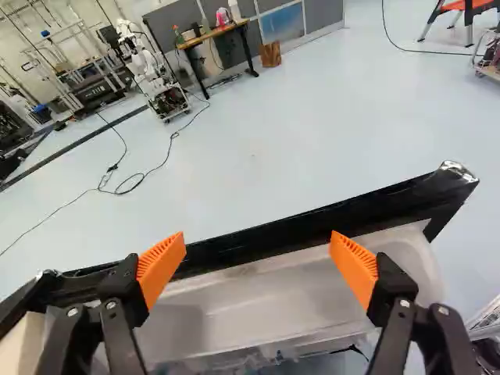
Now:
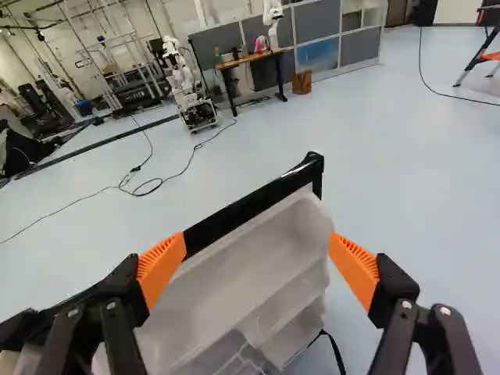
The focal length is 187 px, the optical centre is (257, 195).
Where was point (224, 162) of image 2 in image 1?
[205, 146]
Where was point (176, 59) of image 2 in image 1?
[134, 42]
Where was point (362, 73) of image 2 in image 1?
[329, 38]
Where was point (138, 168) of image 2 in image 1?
[115, 166]
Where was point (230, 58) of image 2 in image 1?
[191, 36]
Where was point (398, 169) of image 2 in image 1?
[374, 128]
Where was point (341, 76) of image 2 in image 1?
[310, 44]
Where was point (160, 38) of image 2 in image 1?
[111, 25]
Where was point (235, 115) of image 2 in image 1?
[207, 97]
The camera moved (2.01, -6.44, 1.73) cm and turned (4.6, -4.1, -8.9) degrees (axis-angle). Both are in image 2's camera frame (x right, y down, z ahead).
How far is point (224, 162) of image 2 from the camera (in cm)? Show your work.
Same point in image 1: (205, 146)
Lens distortion: small
Corrected for the turn = (205, 146) rotated by (-4.6, 4.1, 8.9) degrees = (227, 156)
Parallax in y = 156 - 162 = -6 px, too small to triangulate
Depth ≈ 202.1 cm
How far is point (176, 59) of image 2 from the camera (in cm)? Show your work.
Same point in image 1: (134, 42)
Lens distortion: small
Corrected for the turn = (134, 42) rotated by (-4.6, 4.1, 8.9) degrees = (180, 56)
Parallax in x = 180 - 176 = 4 px, too small to triangulate
Depth ≈ 211.4 cm
